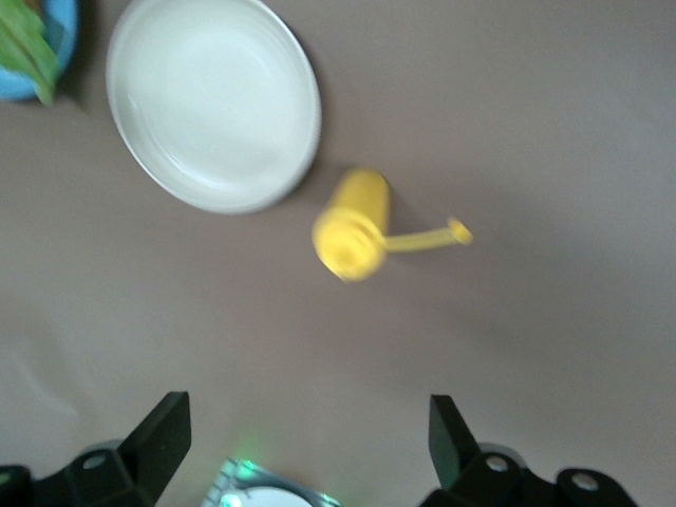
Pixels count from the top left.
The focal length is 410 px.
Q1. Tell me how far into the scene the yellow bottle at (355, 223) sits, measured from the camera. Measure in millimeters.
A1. 284 millimeters

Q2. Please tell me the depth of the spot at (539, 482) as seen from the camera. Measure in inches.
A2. 4.1 inches

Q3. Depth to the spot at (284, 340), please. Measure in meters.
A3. 0.512 meters

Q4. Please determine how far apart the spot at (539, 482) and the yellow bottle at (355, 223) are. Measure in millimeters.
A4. 201 millimeters

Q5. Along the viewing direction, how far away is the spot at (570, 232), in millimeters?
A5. 407 millimeters

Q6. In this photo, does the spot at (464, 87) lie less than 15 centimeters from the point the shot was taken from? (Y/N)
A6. N

